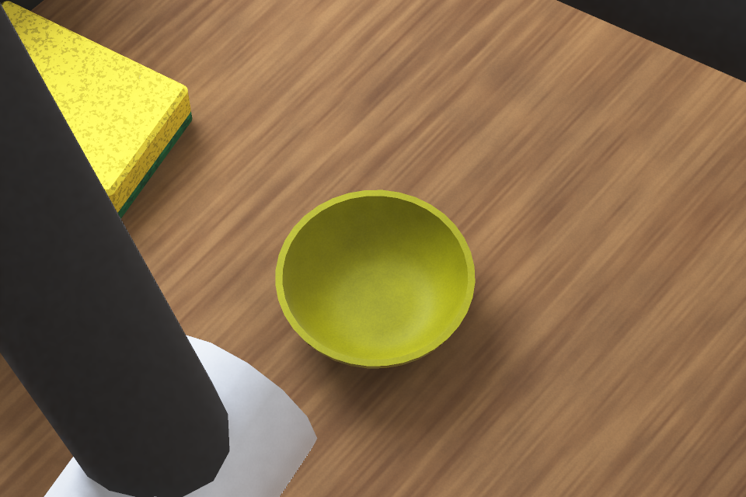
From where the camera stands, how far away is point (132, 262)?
557 mm

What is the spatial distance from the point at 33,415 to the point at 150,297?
0.26 m

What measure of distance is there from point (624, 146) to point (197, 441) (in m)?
0.33

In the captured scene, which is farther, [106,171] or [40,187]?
[106,171]

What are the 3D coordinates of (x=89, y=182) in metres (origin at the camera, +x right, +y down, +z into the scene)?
(-0.078, -0.018, 0.529)

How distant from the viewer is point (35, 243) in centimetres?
51.5

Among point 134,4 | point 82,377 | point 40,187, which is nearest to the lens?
point 40,187

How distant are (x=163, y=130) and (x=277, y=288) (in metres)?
0.10

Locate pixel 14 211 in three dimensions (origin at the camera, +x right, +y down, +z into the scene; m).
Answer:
(-0.093, -0.010, 0.504)

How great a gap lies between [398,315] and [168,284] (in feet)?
0.33

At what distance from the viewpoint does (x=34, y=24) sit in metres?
0.88

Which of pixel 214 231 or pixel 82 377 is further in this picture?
pixel 214 231

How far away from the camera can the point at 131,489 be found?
61.3 centimetres

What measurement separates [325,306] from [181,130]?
112 millimetres

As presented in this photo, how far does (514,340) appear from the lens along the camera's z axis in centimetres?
83.0

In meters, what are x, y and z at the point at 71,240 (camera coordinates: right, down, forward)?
(-0.082, -0.002, 0.523)

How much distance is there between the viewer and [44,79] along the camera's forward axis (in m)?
0.86

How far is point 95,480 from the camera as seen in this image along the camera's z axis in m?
0.62

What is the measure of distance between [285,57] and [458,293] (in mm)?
155

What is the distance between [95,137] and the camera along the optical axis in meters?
0.85

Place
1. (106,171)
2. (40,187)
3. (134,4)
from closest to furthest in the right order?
(40,187) → (106,171) → (134,4)

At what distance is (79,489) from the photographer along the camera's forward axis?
0.62 m

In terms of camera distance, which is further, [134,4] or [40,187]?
[134,4]
